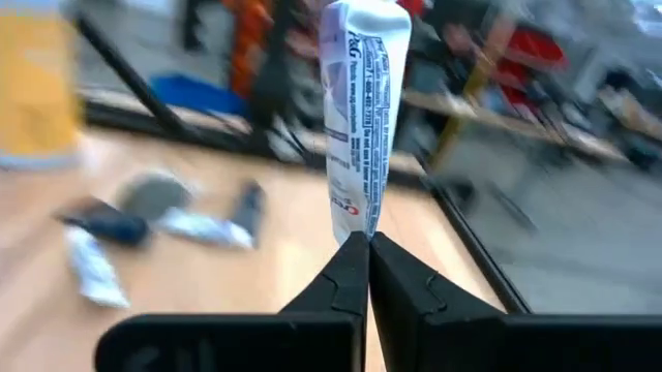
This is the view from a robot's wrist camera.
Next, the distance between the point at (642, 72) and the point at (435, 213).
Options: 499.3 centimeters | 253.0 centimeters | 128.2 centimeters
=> 499.3 centimeters
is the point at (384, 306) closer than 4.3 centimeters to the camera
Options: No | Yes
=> No
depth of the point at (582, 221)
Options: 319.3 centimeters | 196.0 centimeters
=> 319.3 centimeters
